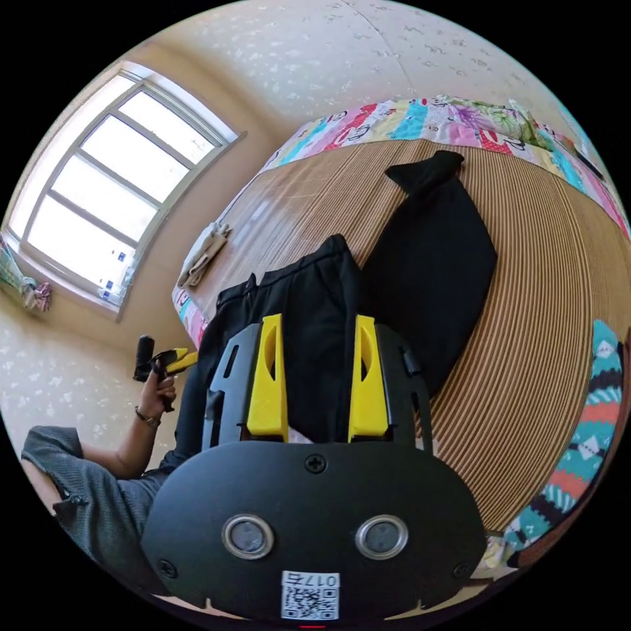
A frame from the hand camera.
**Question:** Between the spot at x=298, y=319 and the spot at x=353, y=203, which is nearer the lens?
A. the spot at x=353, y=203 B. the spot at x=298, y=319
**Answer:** B. the spot at x=298, y=319

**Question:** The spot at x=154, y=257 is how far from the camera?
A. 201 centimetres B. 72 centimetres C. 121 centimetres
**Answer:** C. 121 centimetres

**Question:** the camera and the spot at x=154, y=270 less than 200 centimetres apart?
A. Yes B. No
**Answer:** A. Yes

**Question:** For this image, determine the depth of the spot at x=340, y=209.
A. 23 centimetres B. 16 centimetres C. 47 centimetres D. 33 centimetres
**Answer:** C. 47 centimetres

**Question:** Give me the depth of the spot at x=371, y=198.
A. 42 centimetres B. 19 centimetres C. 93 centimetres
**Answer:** A. 42 centimetres

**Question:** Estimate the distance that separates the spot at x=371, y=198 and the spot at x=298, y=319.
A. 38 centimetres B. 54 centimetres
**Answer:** A. 38 centimetres

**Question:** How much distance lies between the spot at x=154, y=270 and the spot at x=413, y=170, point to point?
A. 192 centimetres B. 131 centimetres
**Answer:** A. 192 centimetres

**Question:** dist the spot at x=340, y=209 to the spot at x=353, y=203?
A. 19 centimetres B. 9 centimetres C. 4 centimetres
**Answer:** C. 4 centimetres

